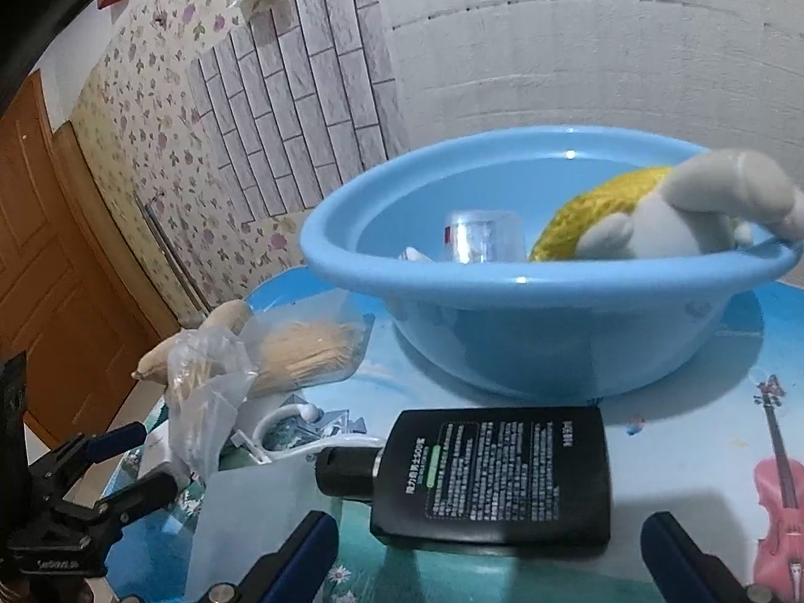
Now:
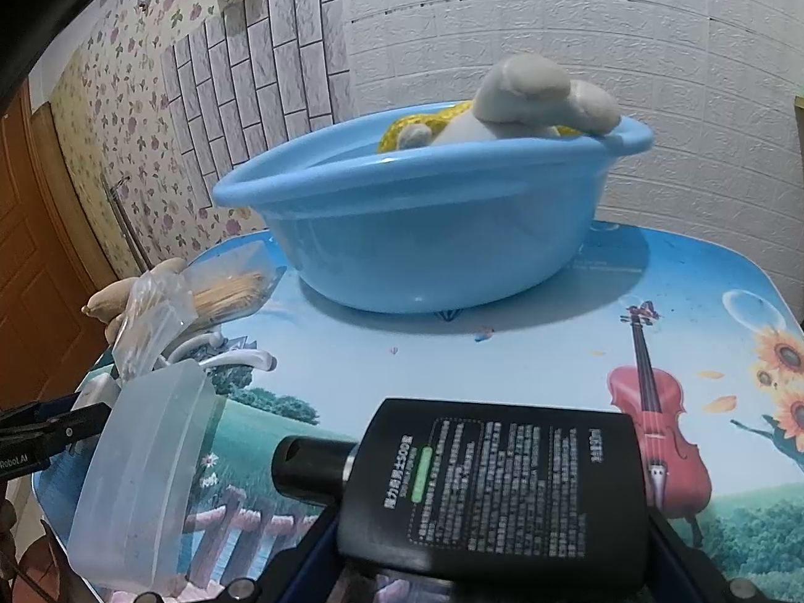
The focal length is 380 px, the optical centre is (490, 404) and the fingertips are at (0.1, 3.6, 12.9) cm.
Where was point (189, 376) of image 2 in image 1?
[297, 475]
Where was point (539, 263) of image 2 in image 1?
[688, 345]
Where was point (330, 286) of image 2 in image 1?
[453, 364]
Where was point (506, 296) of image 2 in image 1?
[655, 380]
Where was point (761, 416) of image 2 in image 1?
out of view
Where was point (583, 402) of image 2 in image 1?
[737, 504]
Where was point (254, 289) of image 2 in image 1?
[346, 347]
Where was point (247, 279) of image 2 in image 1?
[335, 333]
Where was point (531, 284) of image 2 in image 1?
[678, 365]
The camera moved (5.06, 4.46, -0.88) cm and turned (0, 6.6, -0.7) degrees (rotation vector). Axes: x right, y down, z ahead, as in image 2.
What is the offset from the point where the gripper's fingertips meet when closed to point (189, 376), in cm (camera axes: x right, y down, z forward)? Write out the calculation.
In image 1: (297, 475)
Lens distortion: too large to triangulate
Estimated depth: about 14.1 cm
Right of the camera: about -14.6 cm
Down from the camera: about -1.4 cm
Offset = (right, down, depth) - fingertips = (-14.6, -1.4, 14.1) - (0.1, 3.6, 12.9) = (-14.7, -5.0, 1.2) cm
Is that point where the fingertips would close? no
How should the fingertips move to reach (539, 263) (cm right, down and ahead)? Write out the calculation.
In image 1: (688, 345)
Lens distortion: too large to triangulate
Estimated depth: about 17.5 cm
Right of the camera: about 2.4 cm
Down from the camera: about -6.9 cm
Offset = (right, down, depth) - fingertips = (2.4, -6.9, 17.5) - (0.1, 3.6, 12.9) = (2.3, -10.5, 4.6) cm
Is that point where the fingertips would close? no
